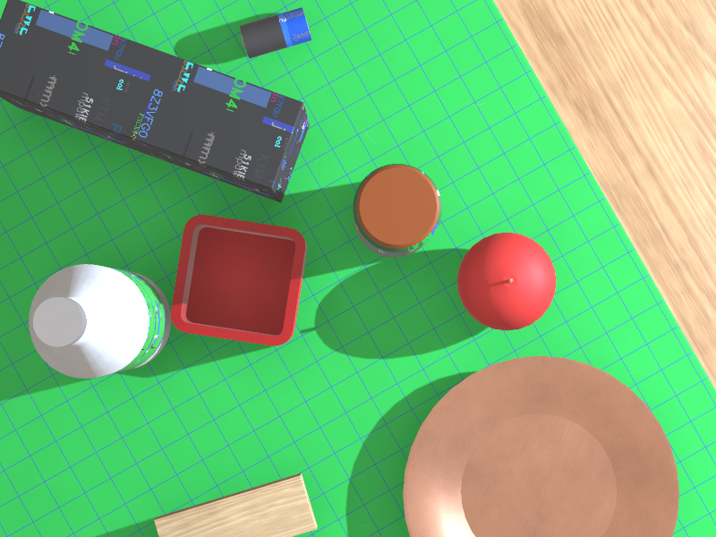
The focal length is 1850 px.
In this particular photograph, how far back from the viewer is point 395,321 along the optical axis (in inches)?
55.74

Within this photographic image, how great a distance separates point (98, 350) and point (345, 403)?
275mm

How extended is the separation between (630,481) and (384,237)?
29.3 cm

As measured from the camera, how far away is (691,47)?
7.469ft

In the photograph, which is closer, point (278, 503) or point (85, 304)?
point (85, 304)

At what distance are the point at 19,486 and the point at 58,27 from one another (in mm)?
365

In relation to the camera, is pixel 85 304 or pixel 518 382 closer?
pixel 85 304

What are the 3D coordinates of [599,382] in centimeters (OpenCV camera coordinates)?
(18.2, 8.6, 139.5)

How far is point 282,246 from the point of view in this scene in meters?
1.414

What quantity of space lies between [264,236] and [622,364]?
290mm

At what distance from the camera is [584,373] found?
139.5cm

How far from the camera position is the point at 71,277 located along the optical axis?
1.212m

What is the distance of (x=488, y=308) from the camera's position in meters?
1.357

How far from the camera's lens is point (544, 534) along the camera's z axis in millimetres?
1408

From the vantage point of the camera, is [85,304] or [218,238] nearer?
[85,304]

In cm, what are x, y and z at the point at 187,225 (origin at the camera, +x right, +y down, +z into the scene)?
(-12.6, -3.2, 137.0)

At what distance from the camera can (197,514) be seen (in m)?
1.389
